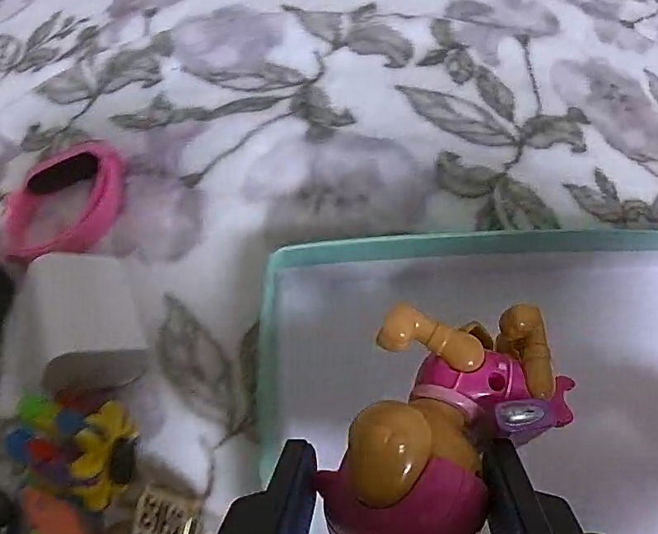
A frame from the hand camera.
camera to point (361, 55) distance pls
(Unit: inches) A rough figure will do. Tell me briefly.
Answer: Close to 10 inches.
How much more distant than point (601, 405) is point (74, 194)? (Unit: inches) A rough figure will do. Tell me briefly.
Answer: 2 inches, approximately.
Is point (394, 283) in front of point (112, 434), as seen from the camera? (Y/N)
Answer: N
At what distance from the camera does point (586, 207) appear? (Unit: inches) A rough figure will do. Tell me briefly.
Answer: Roughly 8 inches from the viewpoint.
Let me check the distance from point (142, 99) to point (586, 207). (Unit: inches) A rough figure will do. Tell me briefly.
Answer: The distance is about 9 inches.
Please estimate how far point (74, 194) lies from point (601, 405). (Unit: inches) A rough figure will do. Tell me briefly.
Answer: Just about 10 inches.
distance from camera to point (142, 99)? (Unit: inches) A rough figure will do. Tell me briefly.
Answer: That's 9 inches.
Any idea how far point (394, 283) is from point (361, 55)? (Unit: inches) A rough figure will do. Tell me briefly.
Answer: Somewhere around 5 inches.
